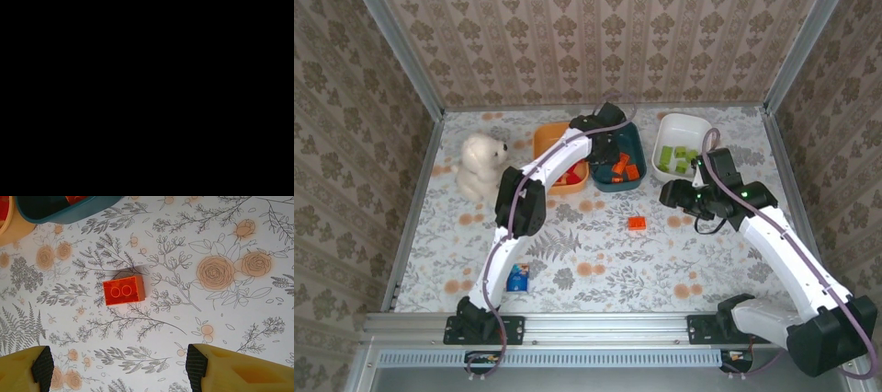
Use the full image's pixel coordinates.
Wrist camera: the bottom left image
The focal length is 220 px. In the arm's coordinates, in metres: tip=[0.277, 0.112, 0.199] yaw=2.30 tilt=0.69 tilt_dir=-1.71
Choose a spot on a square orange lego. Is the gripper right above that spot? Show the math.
Square orange lego: pixel (124, 291)
Going straight down, the gripper lands at: (194, 309)
Gap right in the picture ≈ -0.079 m
Gap up in the picture ≈ 0.023 m
Picture right, in the arm's axes = (cos(yaw), sin(yaw)) = (cos(2.30), sin(2.30)) = (-0.666, 0.746)
Picture up, in the arm's axes = (-sin(yaw), cos(yaw)) = (-0.746, -0.666)
Move = gap right · picture right + gap up · picture up = -0.079 · (-0.666, 0.746) + 0.023 · (-0.746, -0.666) = (0.035, -0.074) m
Target = tip + move = (0.277, 0.112) + (0.035, -0.074) = (0.312, 0.038) m
Distance to move = √(0.035² + (-0.074)²) = 0.082 m
Lined up (within 0.02 m)? 0.082 ≥ 0.02, so no
